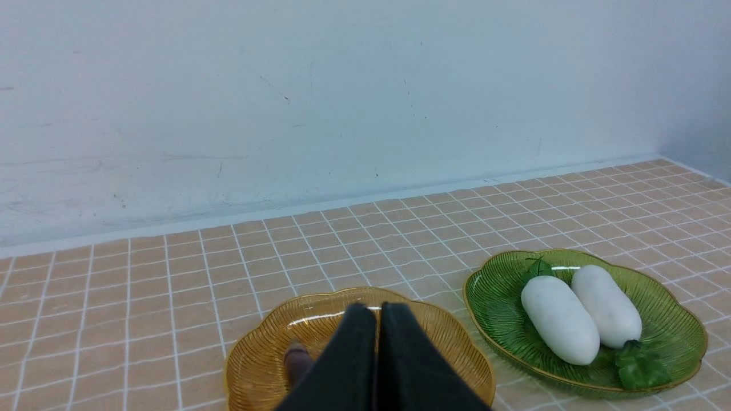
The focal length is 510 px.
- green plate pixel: 497,296
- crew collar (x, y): not visible
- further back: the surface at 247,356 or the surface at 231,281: the surface at 231,281
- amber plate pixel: 257,354
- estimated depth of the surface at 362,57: 80.1cm
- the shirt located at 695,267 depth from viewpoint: not visible
